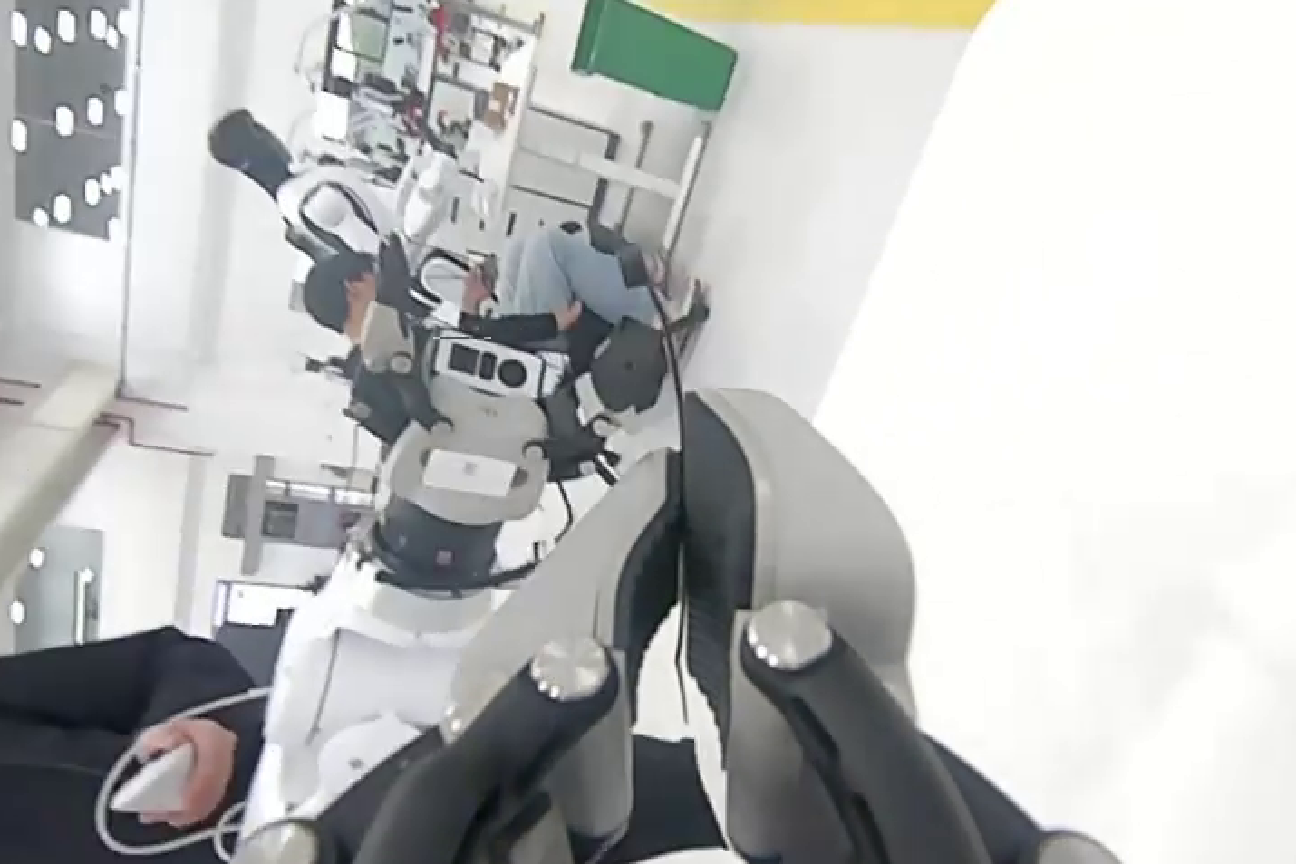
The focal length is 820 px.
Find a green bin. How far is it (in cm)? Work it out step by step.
Location: (649, 49)
Endpoints: (581, 28), (733, 76)
Span in pixels = sqrt((733 - 581)^2 + (76 - 28)^2) = 159 px
Real span ≈ 48.4 cm
Distance from the camera = focal length * real span / span in pixels = 820 * 48.4 / 159 = 249.6 cm
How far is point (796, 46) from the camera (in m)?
2.190
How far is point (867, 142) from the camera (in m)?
1.790
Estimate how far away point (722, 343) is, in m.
2.279
